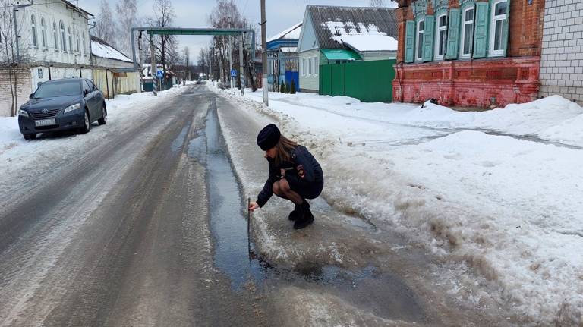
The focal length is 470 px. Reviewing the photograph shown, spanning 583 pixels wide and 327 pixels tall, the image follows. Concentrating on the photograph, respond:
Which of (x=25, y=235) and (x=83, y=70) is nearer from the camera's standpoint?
(x=25, y=235)

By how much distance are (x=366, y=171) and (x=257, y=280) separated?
3.68 metres

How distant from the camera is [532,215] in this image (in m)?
5.25

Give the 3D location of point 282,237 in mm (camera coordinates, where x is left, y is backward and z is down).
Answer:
(101, -5059, 787)

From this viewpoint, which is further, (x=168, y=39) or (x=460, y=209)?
(x=168, y=39)

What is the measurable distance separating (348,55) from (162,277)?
34545 millimetres

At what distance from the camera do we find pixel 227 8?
6906 cm

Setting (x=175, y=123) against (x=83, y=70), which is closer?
(x=175, y=123)

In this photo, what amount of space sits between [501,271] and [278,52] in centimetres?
5183

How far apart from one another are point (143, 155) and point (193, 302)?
699cm

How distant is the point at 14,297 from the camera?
371 cm

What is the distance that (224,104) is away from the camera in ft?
96.4

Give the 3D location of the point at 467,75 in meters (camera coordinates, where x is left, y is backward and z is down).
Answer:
(-6.46, -17.41, -3.24)

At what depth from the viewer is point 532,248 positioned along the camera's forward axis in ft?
13.7

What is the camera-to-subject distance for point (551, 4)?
13727 millimetres

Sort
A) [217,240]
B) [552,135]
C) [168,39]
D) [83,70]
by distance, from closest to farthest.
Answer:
1. [217,240]
2. [552,135]
3. [83,70]
4. [168,39]

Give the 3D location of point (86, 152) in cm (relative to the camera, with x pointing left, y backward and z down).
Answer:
(458, -1060, -24)

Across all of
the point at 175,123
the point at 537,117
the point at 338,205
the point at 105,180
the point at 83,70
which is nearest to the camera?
the point at 338,205

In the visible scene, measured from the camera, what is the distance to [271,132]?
15.6 ft

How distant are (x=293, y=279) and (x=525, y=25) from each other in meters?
13.7

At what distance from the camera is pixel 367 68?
87.6 ft

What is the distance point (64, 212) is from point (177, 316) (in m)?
3.30

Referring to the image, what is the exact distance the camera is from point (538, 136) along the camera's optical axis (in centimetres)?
1071
